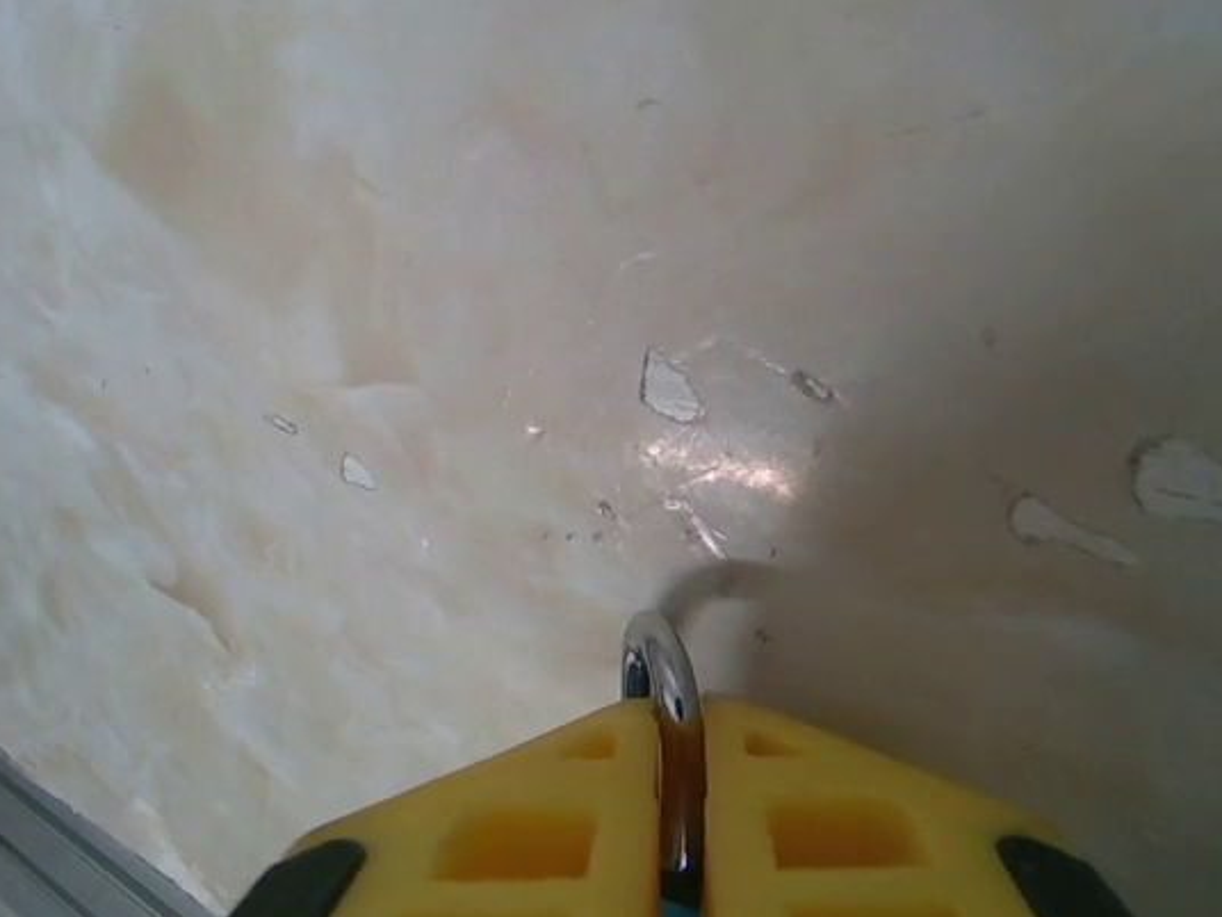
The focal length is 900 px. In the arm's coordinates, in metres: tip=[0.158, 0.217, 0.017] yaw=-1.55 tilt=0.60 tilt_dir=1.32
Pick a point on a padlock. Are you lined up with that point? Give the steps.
Padlock: pixel (660, 676)
Where the gripper would land if it went straight down: (723, 702)
Error right in the picture ~ -0.003 m
Error up in the picture ~ 0.007 m
Picture right, in the arm's axes = (cos(yaw), sin(yaw)) = (cos(-1.55), sin(-1.55)) = (0.021, -1.000)
Picture up, in the arm's axes = (-sin(yaw), cos(yaw)) = (1.000, 0.021)
Move = error right * picture right + error up * picture up = -0.003 * (0.021, -1.000) + 0.007 * (1.000, 0.021) = (0.007, 0.003) m
New position = tip + move = (0.158, 0.217) + (0.007, 0.003) = (0.165, 0.220) m
Length of the move = sqrt(0.007**2 + 0.003**2) = 0.008 m
Lined up (within 0.02 m)? 0.008 < 0.02, so yes
